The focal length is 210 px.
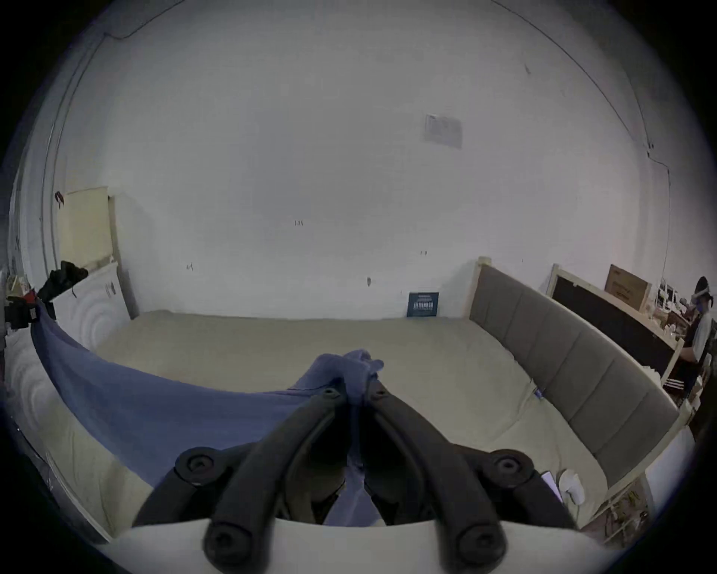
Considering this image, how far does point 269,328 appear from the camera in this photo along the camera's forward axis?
95.3 cm

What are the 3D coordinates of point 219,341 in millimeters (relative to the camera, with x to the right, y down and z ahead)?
(-625, 241, 802)

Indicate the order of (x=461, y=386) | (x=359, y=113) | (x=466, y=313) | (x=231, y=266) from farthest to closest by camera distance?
1. (x=466, y=313)
2. (x=231, y=266)
3. (x=359, y=113)
4. (x=461, y=386)

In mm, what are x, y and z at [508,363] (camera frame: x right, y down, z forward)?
(602, 306, 683)

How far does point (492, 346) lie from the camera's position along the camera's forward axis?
0.802 metres

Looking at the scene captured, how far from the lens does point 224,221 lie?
87.2cm

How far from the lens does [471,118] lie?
784 millimetres

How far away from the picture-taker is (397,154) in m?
0.852

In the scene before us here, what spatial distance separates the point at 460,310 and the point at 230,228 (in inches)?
52.97

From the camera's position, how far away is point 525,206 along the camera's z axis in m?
0.995

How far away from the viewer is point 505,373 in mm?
643

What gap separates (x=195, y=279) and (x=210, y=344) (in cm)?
43.0

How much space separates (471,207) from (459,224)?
119 mm

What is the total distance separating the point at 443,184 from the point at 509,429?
105.6 centimetres

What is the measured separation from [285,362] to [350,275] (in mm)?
517

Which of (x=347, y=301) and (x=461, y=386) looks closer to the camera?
(x=461, y=386)

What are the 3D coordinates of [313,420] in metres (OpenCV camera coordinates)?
(-0.018, 0.052, 0.071)

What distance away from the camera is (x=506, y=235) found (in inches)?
41.40

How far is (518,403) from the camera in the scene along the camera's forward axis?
20.16 inches

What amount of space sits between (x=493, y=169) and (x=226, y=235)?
1455mm

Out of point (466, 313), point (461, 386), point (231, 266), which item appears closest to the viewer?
point (461, 386)

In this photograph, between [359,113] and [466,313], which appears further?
[466,313]
